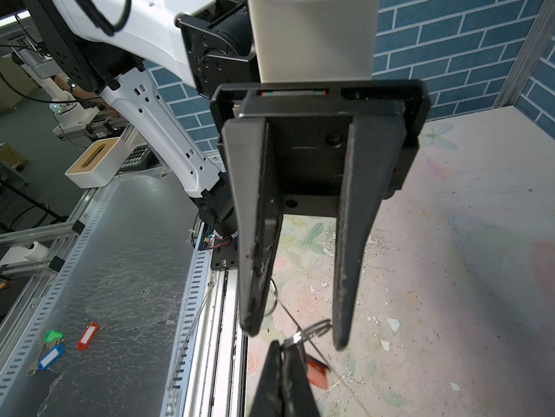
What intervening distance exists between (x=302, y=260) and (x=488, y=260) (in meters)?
0.33

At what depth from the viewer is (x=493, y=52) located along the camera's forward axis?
23.21 inches

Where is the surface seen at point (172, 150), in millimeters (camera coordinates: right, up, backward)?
(-164, 83, -372)

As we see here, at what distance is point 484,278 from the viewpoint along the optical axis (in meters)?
0.39

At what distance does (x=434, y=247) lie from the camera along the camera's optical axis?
1.443 ft

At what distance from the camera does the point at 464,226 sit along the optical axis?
0.45 m

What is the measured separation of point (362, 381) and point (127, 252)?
1.901 feet

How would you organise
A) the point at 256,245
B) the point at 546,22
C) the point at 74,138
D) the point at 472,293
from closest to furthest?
the point at 256,245
the point at 472,293
the point at 546,22
the point at 74,138

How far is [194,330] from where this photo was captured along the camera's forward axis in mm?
436

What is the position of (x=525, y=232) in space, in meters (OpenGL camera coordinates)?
(0.453, -0.040, -0.422)

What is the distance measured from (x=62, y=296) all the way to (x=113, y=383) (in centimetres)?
27.6

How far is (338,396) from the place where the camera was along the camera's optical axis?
0.33 m

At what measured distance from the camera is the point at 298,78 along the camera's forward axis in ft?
0.36

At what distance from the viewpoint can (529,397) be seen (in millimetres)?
292

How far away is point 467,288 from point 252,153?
18.40 inches

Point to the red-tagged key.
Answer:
[316,372]

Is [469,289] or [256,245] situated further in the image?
[469,289]

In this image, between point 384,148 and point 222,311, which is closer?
point 384,148

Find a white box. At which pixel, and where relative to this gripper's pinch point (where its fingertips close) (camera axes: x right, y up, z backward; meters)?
[96,162], offset (-0.601, 0.195, -0.699)
